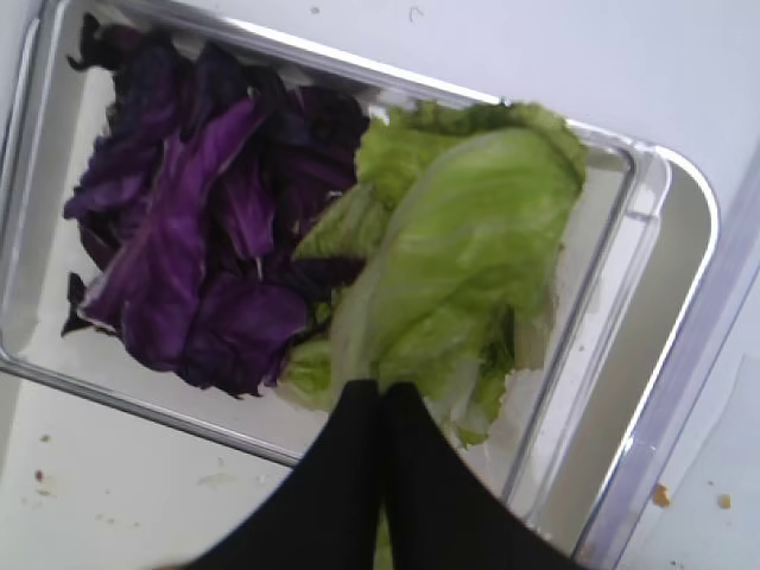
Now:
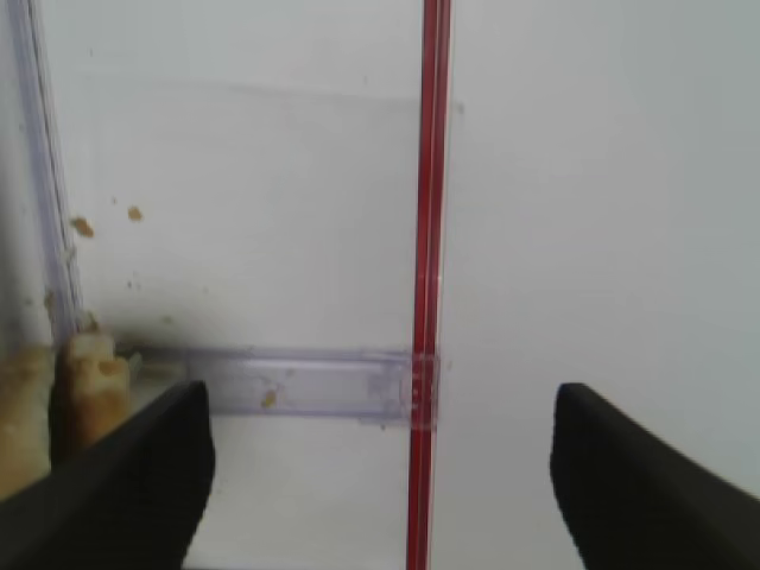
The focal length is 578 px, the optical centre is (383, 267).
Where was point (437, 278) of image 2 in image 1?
out of view
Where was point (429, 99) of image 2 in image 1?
out of view
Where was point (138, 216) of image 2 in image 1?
[727, 505]
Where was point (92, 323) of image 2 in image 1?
out of view
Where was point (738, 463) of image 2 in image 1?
out of view
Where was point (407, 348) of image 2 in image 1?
out of view
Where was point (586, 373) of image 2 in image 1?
out of view
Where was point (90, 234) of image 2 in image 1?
[665, 509]
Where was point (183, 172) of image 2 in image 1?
out of view
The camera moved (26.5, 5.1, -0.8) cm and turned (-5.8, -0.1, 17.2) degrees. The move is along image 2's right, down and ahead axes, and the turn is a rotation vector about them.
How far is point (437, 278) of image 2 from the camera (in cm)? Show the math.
In image 1: out of view, so can't triangulate
Depth by eye ~ 25.4 cm
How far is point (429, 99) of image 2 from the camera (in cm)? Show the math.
In image 1: out of view, so can't triangulate
Depth by eye ~ 23.1 cm
